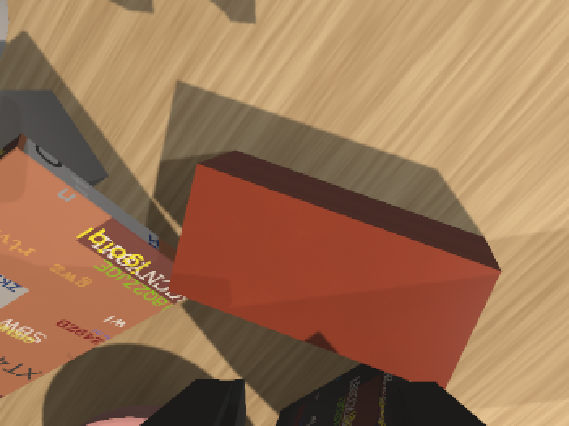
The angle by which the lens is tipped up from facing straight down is 19 degrees.
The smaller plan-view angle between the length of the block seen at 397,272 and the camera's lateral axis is 17 degrees.
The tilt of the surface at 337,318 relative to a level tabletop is 0 degrees.
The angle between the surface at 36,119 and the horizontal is 90 degrees.
